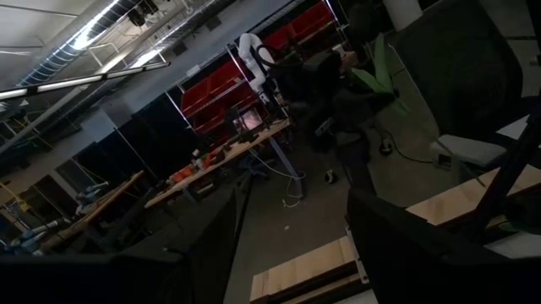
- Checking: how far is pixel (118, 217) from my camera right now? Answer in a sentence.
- The z-distance from the camera to pixel (118, 217) is 3.29 m.
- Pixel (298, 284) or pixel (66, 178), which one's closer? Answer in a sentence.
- Comparing pixel (66, 178) and pixel (298, 284), the smaller distance from the camera belongs to pixel (298, 284).
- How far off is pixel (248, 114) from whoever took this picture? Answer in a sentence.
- The depth of pixel (248, 114) is 2.98 m.
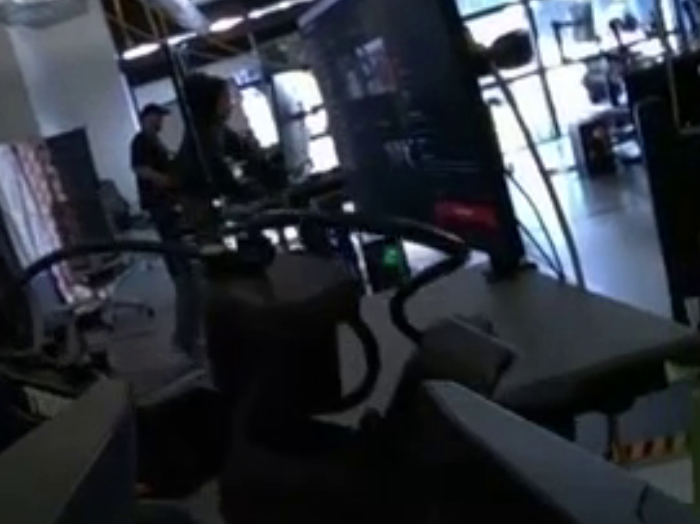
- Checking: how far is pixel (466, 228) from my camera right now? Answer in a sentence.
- The z-distance from the camera to pixel (466, 228) is 1.01 m.
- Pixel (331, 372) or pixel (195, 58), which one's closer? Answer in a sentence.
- Comparing pixel (195, 58) and pixel (331, 372), the smaller distance from the camera belongs to pixel (331, 372).
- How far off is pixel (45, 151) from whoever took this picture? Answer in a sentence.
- The depth of pixel (45, 151) is 5.12 m.
